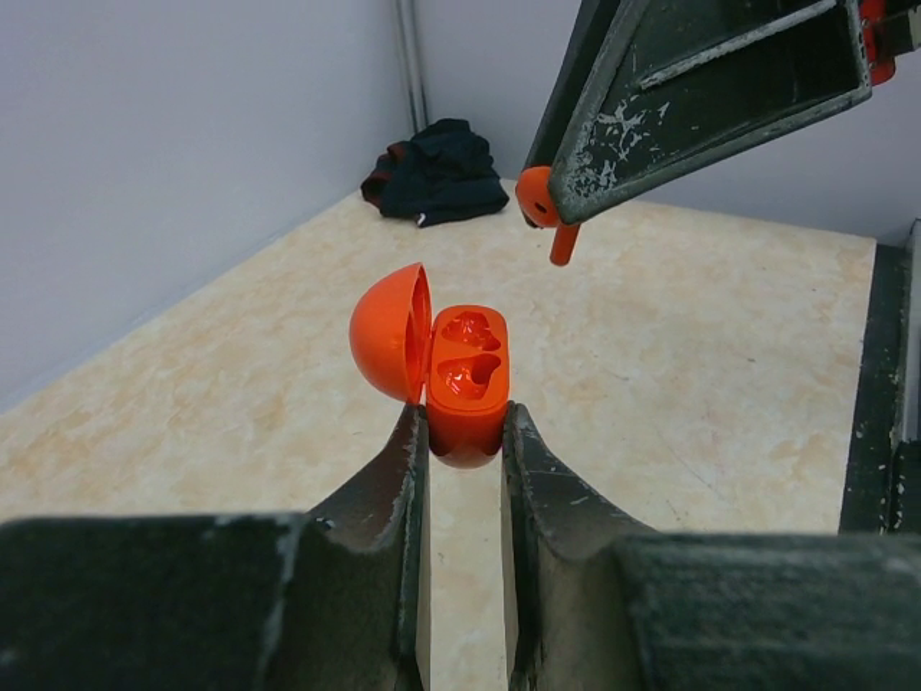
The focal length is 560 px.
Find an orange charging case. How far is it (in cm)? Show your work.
Location: (405, 353)
Edges: (375, 283), (503, 422)
Apparent span = sqrt((503 - 375)**2 + (422 - 283)**2) = 189 px
Physical span ~ 4.6 cm
Distance = focal length * physical span / apparent span = 560 * 4.6 / 189 = 13.6 cm
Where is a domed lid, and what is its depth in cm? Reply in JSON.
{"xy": [392, 317], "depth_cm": 12.9}
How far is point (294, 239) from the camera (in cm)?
78.3
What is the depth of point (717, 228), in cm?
70.6
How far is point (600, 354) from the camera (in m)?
0.540
